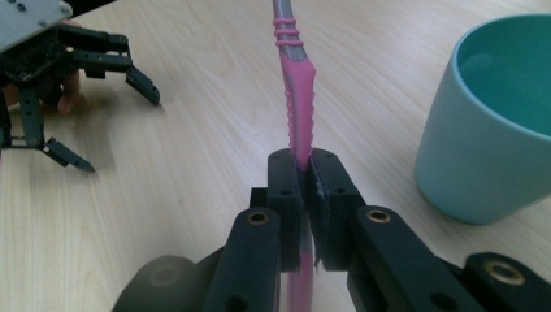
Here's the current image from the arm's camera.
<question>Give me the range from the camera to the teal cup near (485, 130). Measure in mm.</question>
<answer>Approximately 121 millimeters.</answer>
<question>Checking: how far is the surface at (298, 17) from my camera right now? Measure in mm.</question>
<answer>Roughly 357 millimeters from the viewpoint.</answer>
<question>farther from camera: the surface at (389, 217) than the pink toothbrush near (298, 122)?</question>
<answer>No</answer>
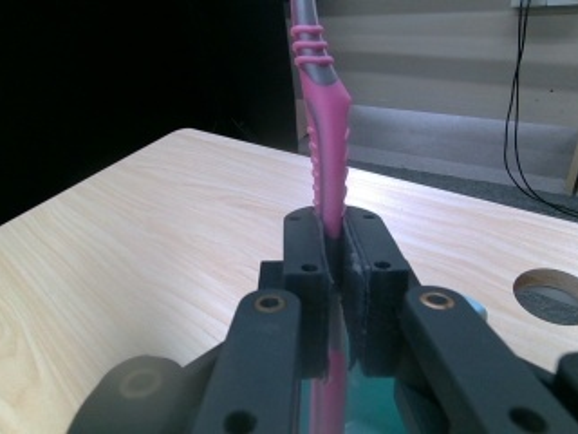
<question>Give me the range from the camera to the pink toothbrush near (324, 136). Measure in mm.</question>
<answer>Approximately 93 millimeters.</answer>
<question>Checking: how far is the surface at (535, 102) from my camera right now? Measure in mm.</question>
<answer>Roughly 1279 millimeters from the viewpoint.</answer>
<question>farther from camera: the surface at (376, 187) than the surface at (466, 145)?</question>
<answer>No</answer>
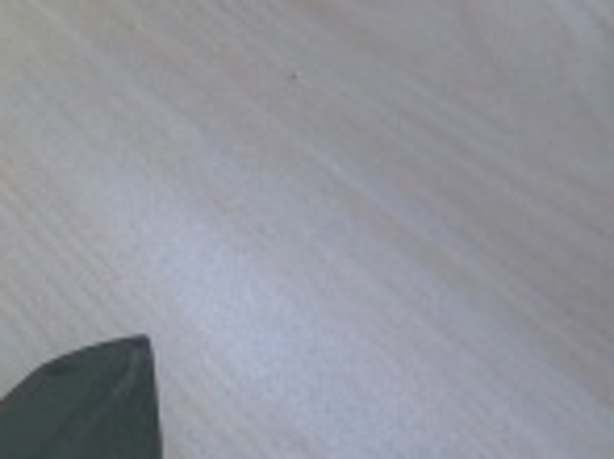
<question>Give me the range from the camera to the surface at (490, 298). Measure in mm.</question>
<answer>Approximately 140 millimeters.</answer>
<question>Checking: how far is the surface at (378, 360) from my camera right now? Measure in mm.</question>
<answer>Roughly 137 millimeters from the viewpoint.</answer>
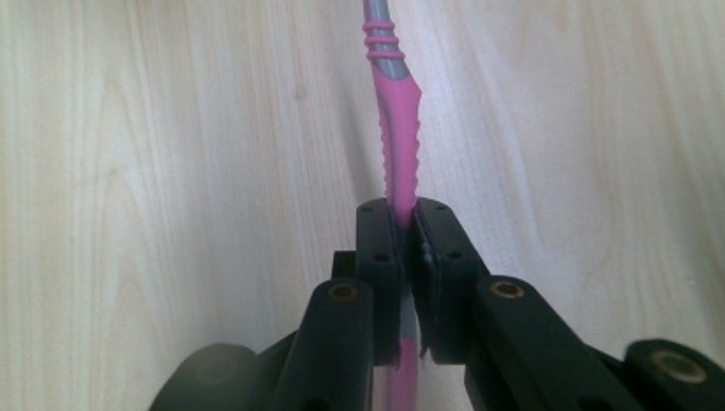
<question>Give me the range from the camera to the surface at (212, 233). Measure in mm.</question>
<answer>Approximately 152 millimeters.</answer>
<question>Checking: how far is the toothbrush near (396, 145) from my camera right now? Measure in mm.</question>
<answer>Roughly 96 millimeters from the viewpoint.</answer>
